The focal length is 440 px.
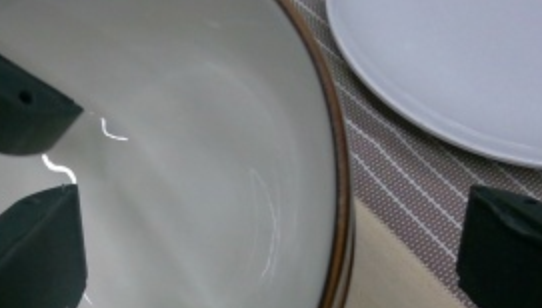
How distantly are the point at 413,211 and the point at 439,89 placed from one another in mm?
68

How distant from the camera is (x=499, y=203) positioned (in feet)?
0.285

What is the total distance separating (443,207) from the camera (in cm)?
20.5

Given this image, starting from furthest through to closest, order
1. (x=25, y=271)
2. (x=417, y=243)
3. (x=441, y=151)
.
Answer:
(x=441, y=151), (x=417, y=243), (x=25, y=271)

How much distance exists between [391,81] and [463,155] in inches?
1.97

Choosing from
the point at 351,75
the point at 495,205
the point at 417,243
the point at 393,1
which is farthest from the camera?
the point at 393,1

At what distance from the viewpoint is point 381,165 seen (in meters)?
0.215

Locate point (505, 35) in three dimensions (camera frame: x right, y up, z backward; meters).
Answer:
(0.127, 0.065, -0.252)

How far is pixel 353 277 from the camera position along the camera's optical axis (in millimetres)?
188

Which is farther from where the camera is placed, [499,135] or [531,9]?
[531,9]

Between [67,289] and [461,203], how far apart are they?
179 mm

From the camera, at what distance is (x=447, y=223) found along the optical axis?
201 millimetres

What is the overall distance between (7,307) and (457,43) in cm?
24.8

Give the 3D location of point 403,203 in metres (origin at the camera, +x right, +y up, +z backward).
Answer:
(0.060, -0.023, -0.205)

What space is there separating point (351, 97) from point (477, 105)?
6.1cm

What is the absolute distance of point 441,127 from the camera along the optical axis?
0.676 feet

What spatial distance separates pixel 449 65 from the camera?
0.240 meters

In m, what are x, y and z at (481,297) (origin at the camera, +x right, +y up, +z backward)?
(0.042, -0.029, -0.090)

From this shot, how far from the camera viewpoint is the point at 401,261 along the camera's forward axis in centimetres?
19.2

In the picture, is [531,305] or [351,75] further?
[351,75]

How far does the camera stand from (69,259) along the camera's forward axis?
0.080m

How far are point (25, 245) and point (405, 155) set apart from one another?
0.185m

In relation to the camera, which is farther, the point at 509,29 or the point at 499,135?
the point at 509,29
